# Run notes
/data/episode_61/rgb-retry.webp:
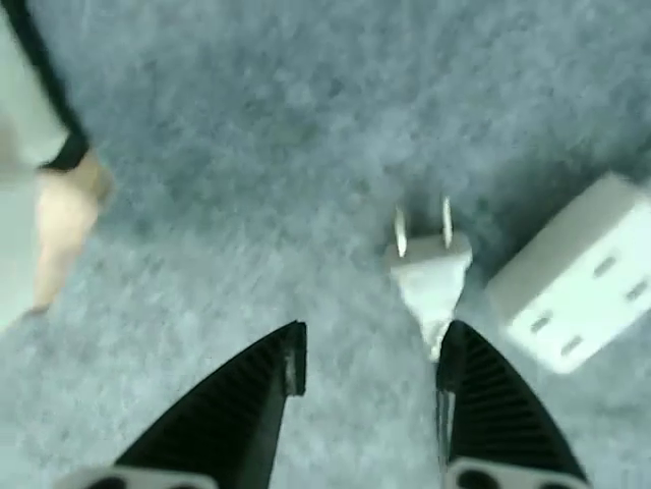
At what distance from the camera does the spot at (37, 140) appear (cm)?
12.3 cm

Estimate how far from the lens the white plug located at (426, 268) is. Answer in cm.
14.1 cm

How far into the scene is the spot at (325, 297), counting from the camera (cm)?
15.0 cm

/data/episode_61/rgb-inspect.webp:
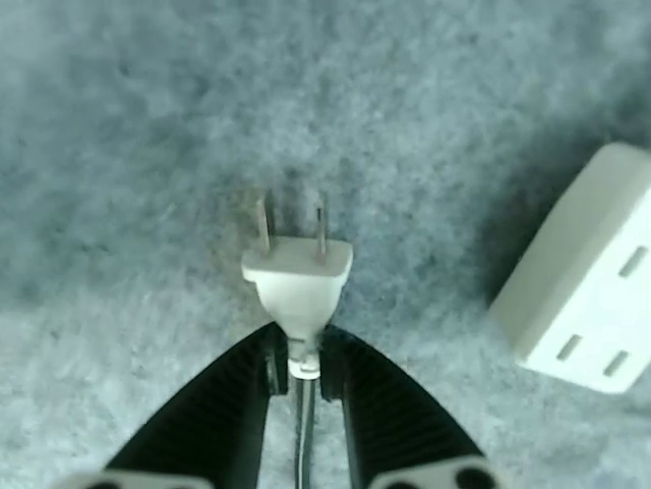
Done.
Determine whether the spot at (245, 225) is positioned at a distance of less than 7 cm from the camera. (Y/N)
N

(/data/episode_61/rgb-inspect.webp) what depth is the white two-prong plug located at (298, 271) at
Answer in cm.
10.2 cm

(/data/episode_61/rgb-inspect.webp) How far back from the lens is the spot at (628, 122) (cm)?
9.6 cm

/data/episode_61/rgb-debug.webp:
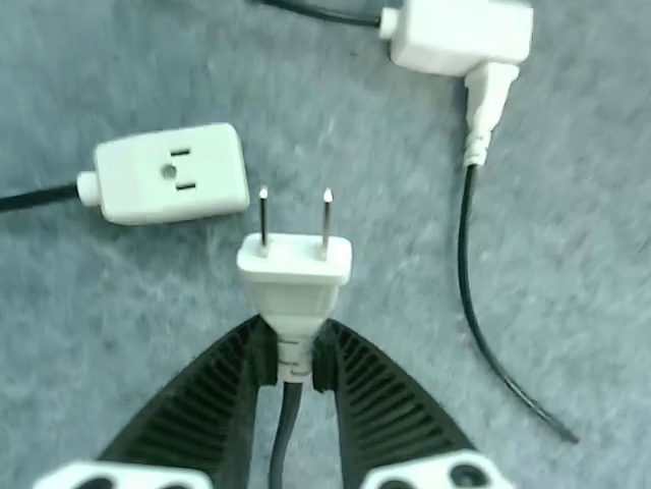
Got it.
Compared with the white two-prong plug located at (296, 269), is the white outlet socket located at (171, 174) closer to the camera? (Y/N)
N

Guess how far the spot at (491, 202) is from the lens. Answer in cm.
19.3 cm

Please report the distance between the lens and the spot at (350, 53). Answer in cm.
19.1 cm

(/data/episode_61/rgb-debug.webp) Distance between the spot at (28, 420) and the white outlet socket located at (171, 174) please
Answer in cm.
10.4 cm

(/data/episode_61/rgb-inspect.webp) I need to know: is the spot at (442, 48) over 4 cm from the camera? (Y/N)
Y

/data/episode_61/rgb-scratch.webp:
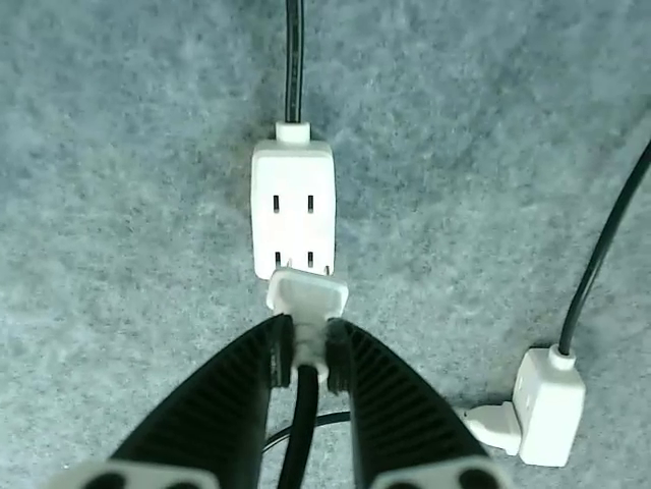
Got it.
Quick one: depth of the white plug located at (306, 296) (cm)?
13.4 cm

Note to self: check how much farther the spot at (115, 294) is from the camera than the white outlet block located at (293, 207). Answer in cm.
3.0 cm

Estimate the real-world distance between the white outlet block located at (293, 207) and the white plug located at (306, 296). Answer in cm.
3.7 cm

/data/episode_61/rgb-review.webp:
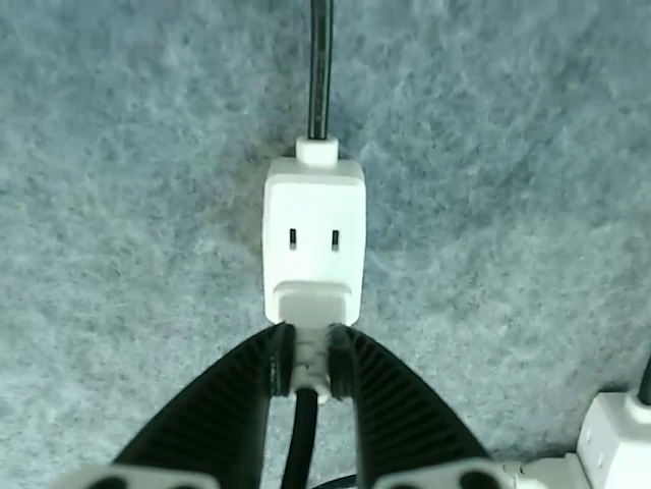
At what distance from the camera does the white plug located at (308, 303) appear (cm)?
13.4 cm

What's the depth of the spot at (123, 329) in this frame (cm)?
14.8 cm

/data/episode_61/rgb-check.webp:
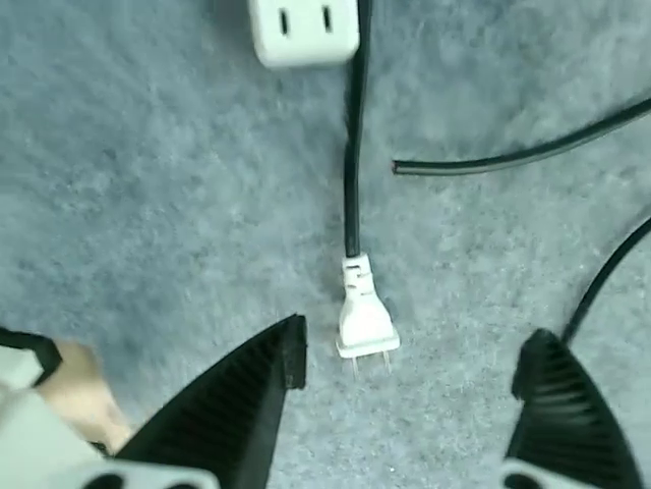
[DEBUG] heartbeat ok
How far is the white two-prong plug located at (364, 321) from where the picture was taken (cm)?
17.3 cm

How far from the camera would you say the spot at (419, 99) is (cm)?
15.5 cm

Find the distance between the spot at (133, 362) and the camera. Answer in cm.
17.1 cm

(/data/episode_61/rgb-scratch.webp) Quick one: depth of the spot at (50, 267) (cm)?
18.1 cm

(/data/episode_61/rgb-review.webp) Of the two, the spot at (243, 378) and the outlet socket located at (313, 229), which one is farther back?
the outlet socket located at (313, 229)

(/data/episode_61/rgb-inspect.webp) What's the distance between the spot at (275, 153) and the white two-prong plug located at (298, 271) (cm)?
2.6 cm

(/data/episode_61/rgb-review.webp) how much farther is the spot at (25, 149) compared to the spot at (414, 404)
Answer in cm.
2.7 cm

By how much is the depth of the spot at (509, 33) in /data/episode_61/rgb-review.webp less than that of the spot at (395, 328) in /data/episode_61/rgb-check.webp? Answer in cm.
7.6 cm

